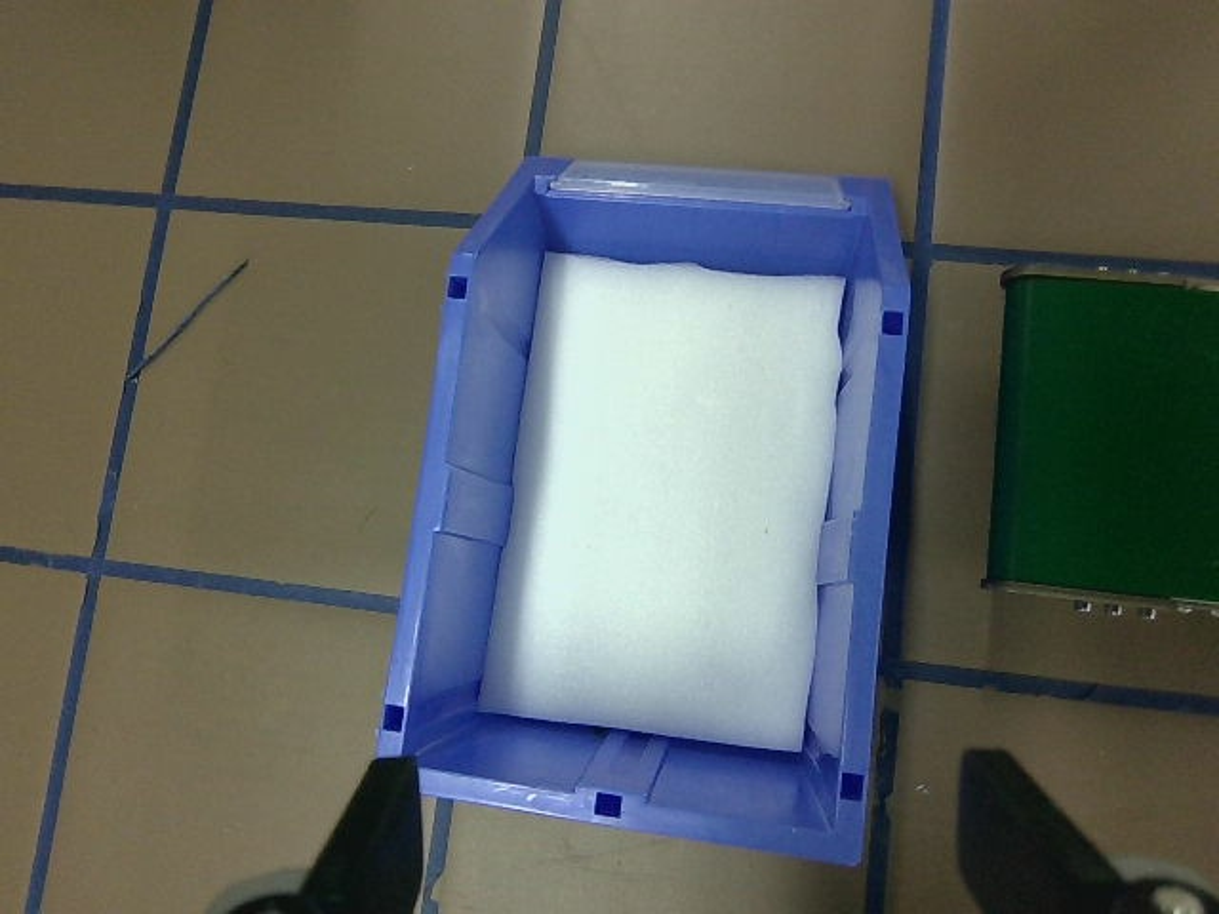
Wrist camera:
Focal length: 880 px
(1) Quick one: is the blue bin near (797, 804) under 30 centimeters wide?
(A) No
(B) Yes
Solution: (B) Yes
